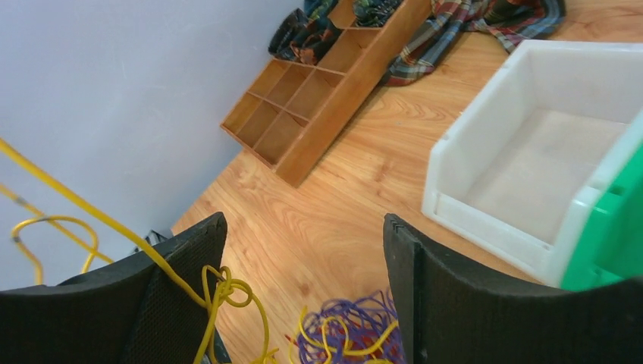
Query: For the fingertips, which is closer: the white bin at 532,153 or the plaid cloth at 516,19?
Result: white bin
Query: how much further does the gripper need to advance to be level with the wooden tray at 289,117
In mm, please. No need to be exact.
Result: 339
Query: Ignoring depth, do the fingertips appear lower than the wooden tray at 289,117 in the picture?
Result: yes
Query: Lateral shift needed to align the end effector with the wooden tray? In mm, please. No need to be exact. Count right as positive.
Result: -43
